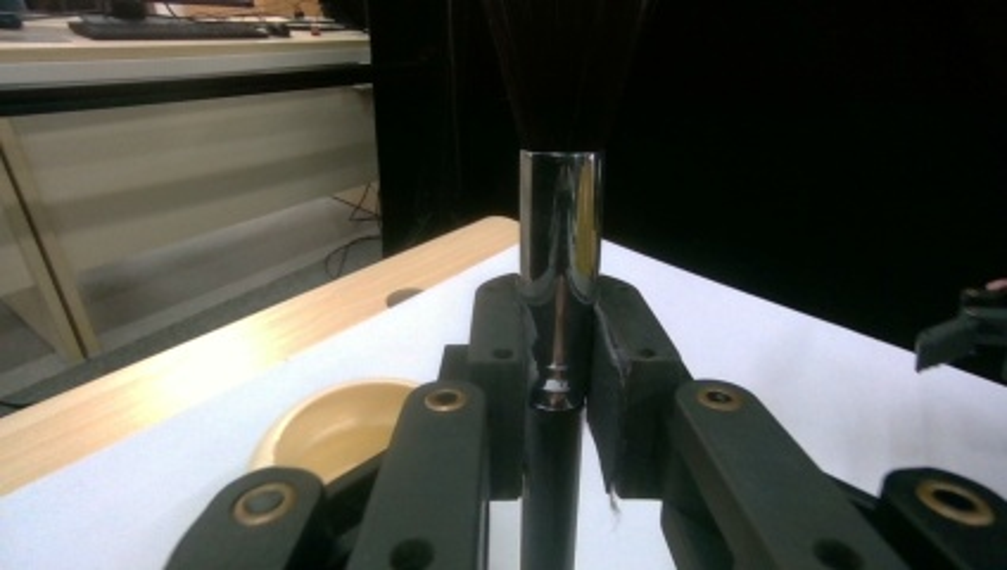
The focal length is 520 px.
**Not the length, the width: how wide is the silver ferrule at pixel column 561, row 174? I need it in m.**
That'd be about 0.013 m.

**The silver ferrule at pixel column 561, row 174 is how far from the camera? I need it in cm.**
Its depth is about 8.2 cm.

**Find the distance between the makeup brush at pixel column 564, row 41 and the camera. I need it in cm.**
7.1 cm.

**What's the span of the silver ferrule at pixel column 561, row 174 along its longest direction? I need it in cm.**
Somewhere around 4.3 cm.

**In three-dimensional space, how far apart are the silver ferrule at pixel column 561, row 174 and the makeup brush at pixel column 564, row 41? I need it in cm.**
Straight line: 2.0 cm.

